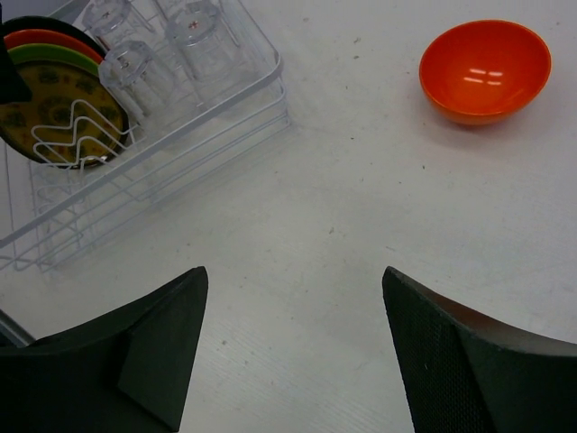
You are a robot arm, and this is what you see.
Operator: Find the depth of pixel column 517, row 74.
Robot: I'd estimate 0.339 m.
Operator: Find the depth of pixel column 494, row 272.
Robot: I'd estimate 0.316 m.
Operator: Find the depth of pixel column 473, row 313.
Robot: I'd estimate 0.095 m.
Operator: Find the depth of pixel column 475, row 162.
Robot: I'd estimate 0.355 m.
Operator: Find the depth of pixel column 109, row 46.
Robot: I'd estimate 0.450 m.
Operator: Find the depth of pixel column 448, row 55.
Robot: I'd estimate 0.358 m.
